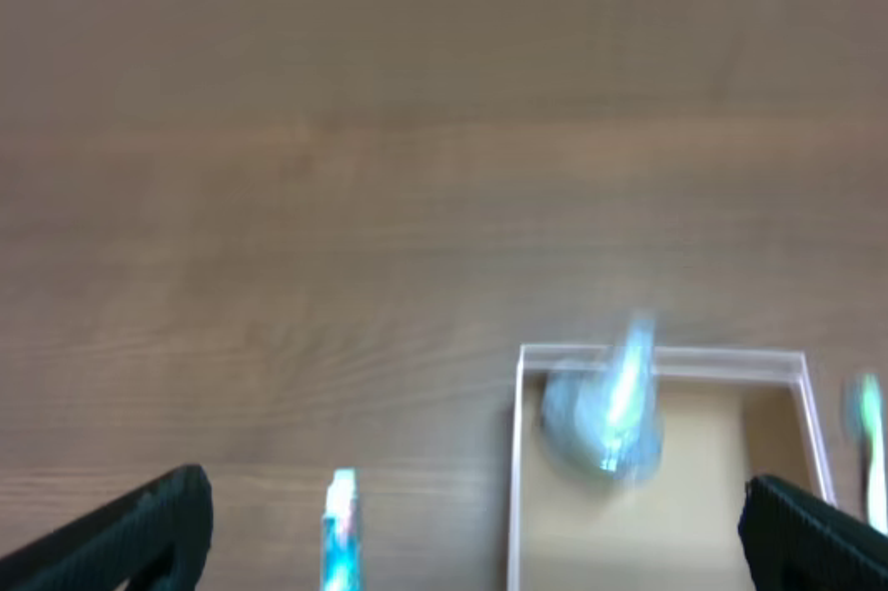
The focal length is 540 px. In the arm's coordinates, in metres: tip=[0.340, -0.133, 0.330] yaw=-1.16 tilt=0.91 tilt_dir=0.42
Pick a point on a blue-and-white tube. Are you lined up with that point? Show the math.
Blue-and-white tube: at (339, 541)
Spot straight below the gripper: (485, 545)
Gap right in the image ~ -0.109 m
Gap up in the image ~ 0.002 m
Image right, in the arm's axes = (cos(yaw), sin(yaw)) = (cos(-1.16), sin(-1.16)) = (0.399, -0.917)
Image up, in the arm's axes = (-sin(yaw), cos(yaw)) = (0.917, 0.399)
Move = gap right * image right + gap up * image up = -0.109 * (0.399, -0.917) + 0.002 * (0.917, 0.399) = (-0.042, 0.101) m
Target = tip + move = (0.340, -0.133) + (-0.042, 0.101) = (0.298, -0.032) m
Length of the move = sqrt((-0.042)**2 + 0.101**2) = 0.109 m
Lined up (within 0.02 m)? 0.109 >= 0.02, so no
